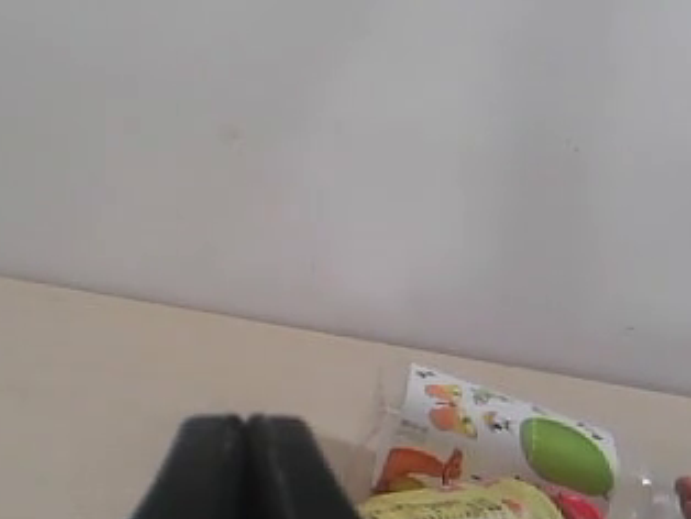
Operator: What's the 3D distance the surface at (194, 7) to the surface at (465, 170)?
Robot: Going straight from the surface at (194, 7) to the surface at (465, 170) covers 20.7 cm.
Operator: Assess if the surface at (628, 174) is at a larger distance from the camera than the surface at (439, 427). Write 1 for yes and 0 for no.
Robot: 1
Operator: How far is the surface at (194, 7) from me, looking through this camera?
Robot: The surface at (194, 7) appears at a camera distance of 61.8 cm.
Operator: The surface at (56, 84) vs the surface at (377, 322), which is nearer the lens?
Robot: Checking the surface at (56, 84) against the surface at (377, 322), the one with less depth is the surface at (56, 84).
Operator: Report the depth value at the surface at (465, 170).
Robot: The depth of the surface at (465, 170) is 70.8 cm.
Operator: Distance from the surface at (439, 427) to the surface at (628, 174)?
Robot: distance from the surface at (628, 174) to the surface at (439, 427) is roughly 26.1 cm
